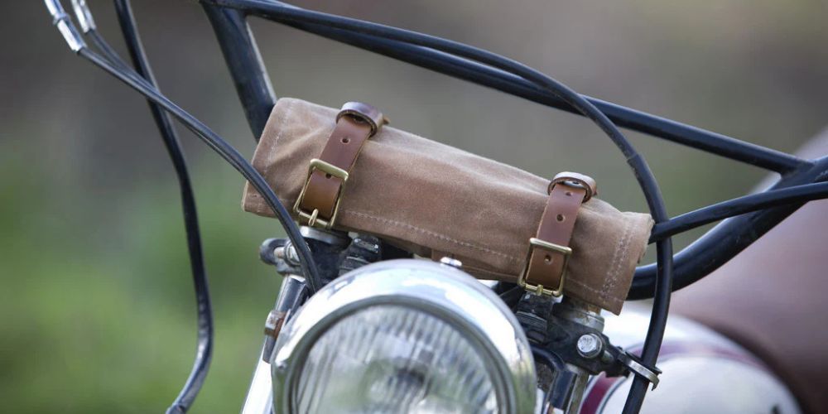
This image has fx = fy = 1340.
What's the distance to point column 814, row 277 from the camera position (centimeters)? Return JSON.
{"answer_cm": 119.4}

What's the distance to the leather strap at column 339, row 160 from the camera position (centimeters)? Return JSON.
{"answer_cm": 87.2}

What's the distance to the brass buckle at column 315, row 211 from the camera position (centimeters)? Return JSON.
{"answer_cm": 87.2}

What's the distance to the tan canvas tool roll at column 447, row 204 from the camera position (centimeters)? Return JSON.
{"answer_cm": 86.9}

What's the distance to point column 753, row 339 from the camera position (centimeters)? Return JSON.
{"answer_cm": 115.9}

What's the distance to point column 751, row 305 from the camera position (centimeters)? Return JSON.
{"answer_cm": 120.1}

